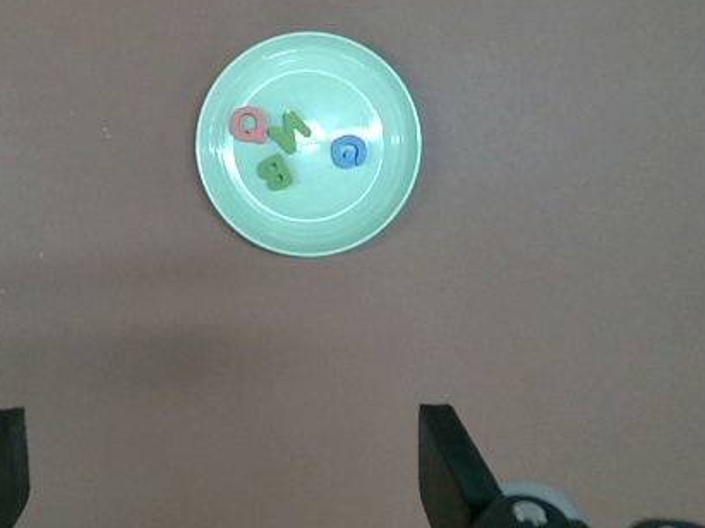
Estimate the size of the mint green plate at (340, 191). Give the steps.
Actual size ≈ 19.8 cm
Opposite edges: (196, 144), (421, 144)
Apparent size = 421 - 196 = 225 px
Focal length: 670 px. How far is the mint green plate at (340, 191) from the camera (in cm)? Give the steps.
Depth = focal length * actual size / apparent size = 670 * 19.8 / 225 = 59.0 cm
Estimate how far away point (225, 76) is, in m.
0.60
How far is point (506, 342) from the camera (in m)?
0.60
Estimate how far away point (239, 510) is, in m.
0.61
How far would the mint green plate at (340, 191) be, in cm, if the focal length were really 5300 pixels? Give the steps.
Depth = focal length * actual size / apparent size = 5300 * 19.8 / 225 = 466.4 cm
